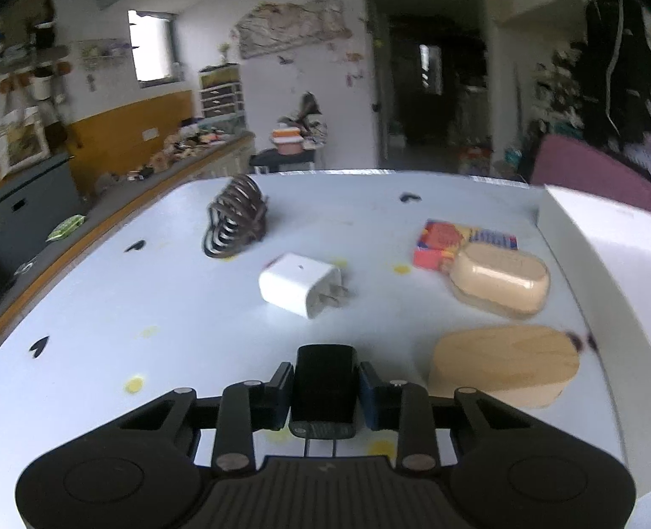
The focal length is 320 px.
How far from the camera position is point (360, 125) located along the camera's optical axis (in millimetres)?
2383

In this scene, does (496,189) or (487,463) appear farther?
(496,189)

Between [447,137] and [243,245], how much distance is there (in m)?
4.138

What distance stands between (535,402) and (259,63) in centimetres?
280.7

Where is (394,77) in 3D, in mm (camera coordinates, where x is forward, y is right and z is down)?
(3473, 863, -2407)

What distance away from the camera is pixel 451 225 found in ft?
0.882

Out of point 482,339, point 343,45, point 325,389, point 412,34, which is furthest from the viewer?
point 412,34

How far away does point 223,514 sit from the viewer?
0.039 m

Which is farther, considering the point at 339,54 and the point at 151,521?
the point at 339,54

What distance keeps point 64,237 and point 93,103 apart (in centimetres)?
108.3

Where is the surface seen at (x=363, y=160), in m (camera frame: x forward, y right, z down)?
(2.539, 0.313, -0.871)

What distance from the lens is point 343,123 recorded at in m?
2.397

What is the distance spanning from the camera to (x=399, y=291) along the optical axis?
226mm

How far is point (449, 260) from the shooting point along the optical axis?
0.758ft

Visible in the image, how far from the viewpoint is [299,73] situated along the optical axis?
7.286ft

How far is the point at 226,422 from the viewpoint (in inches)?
2.87

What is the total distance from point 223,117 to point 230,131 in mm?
151

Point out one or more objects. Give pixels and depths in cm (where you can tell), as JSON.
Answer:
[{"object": "window", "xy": [151, 48]}, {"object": "black charger", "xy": [325, 385], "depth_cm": 12.7}]
